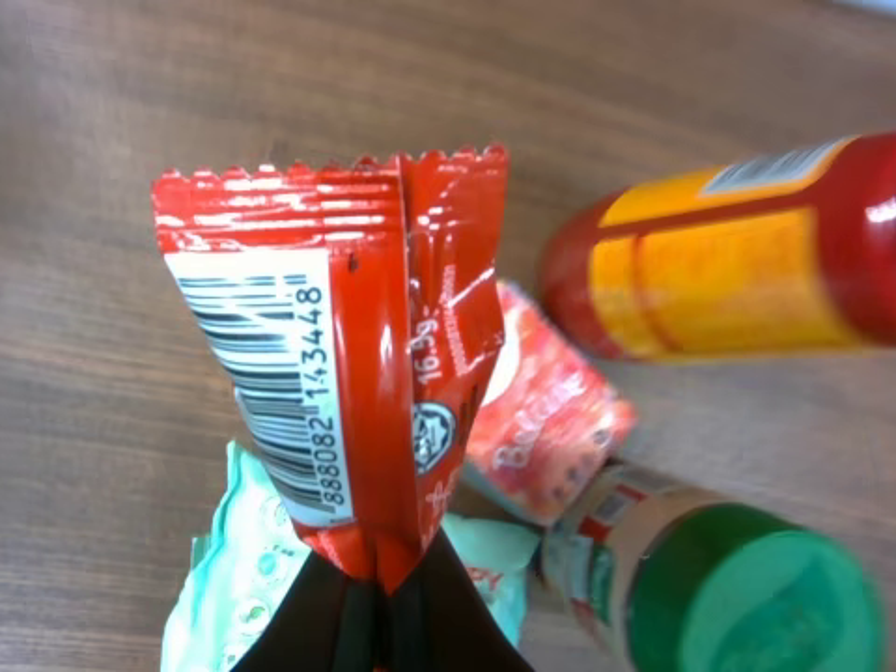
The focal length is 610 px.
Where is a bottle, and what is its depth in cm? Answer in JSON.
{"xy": [798, 251], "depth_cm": 13.4}
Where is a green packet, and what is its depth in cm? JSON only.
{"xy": [249, 557], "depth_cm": 19.8}
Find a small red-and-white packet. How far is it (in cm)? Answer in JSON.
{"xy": [553, 426], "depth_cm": 21.3}
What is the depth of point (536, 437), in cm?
21.2
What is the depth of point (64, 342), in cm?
21.0
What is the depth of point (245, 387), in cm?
6.8
